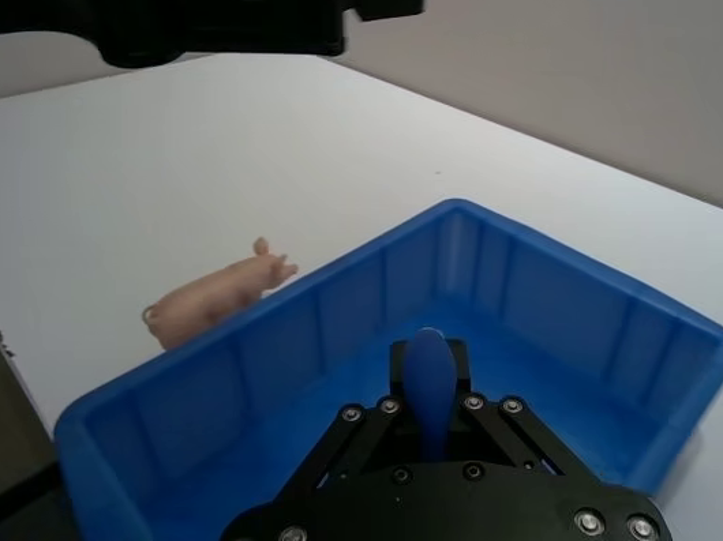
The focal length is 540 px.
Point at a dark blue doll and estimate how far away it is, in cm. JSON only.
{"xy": [430, 380], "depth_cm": 14.8}
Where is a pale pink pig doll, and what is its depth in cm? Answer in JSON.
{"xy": [216, 293], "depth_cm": 30.3}
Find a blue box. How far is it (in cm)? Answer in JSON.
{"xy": [596, 285], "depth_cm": 28.3}
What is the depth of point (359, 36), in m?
0.721
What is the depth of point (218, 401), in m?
0.254
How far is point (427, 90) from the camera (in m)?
0.671
